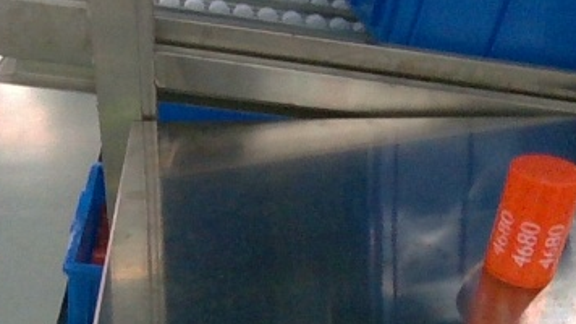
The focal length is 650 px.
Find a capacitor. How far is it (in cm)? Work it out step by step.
Position in the image: (536, 222)
Opposite edges: (513, 285), (553, 156)
Span in pixels = sqrt((553 - 513)**2 + (285 - 156)**2) = 135 px
True span ~ 9.3 cm
Distance = focal length * true span / span in pixels = 650 * 9.3 / 135 = 44.8 cm
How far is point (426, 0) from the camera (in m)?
0.777
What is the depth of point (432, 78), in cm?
76.3
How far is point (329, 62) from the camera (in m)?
0.753
